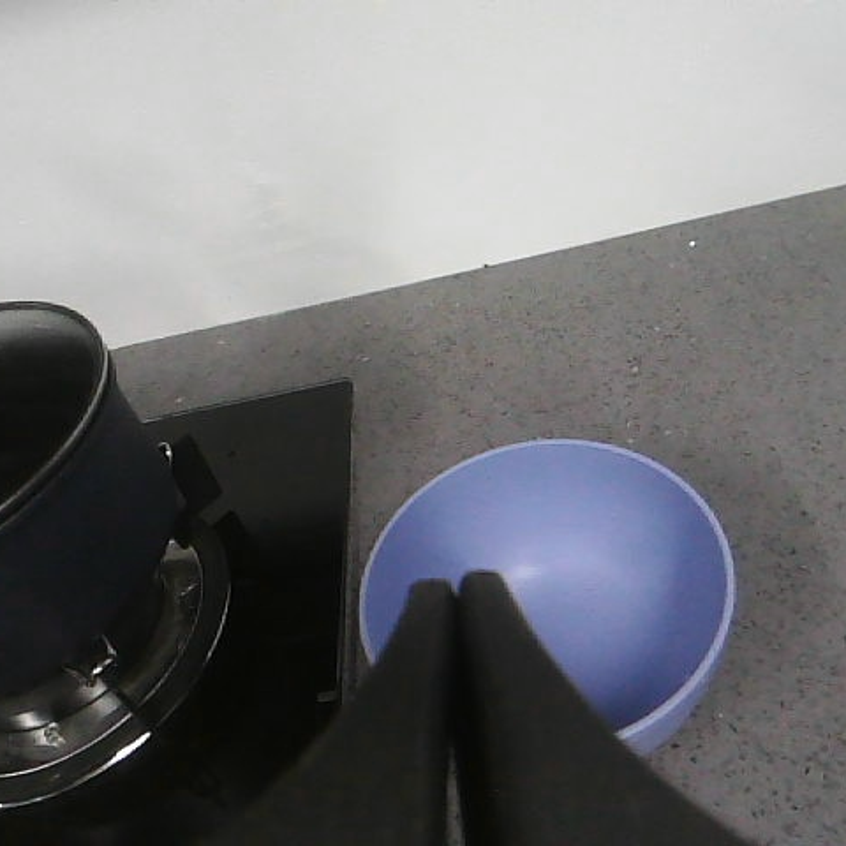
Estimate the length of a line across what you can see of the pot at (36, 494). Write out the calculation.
Physical size ≈ 17.4 cm
Edges: (37, 304), (37, 682)
Apparent size = 682 - 304 = 378 px
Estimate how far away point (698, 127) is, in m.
0.596
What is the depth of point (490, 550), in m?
0.419
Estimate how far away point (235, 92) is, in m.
0.547
